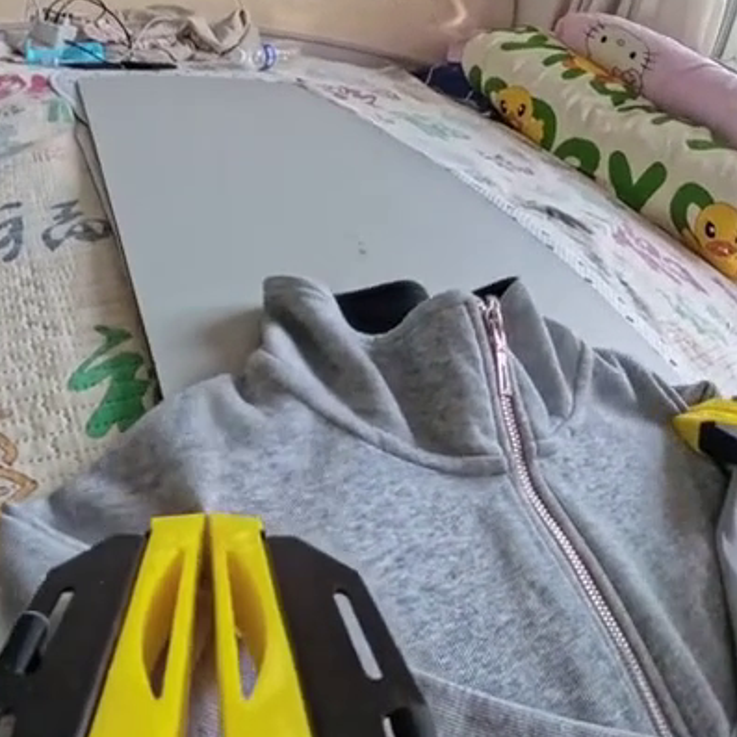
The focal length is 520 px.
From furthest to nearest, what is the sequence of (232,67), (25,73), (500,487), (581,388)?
(232,67), (25,73), (581,388), (500,487)

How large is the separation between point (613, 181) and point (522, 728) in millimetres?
2280

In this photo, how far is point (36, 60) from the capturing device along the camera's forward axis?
153.2cm

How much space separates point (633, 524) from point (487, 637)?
0.226 metres

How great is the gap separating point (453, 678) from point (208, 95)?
1.532 metres

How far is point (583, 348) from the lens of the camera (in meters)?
0.611

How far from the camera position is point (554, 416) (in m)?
0.534

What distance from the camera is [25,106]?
110.6cm

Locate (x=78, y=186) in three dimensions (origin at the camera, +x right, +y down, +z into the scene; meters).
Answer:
(-0.434, -0.318, 0.744)

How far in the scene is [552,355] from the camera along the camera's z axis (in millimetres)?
572

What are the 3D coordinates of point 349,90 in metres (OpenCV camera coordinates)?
(-0.009, -1.108, 2.012)

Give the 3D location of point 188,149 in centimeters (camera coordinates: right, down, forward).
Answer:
(-30.2, -42.1, 91.4)

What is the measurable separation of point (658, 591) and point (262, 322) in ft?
1.396

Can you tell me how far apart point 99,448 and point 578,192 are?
1785 millimetres

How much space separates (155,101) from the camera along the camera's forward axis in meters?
1.218

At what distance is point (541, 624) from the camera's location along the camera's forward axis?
342 millimetres

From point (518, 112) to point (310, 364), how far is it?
245.7 cm

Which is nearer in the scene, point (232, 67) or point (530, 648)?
point (530, 648)

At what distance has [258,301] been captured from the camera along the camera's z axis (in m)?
0.540

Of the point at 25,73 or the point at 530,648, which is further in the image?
the point at 25,73

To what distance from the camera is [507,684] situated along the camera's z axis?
298 millimetres

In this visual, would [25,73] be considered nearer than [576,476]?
No

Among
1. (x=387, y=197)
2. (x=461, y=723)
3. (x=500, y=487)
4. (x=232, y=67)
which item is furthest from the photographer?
(x=232, y=67)
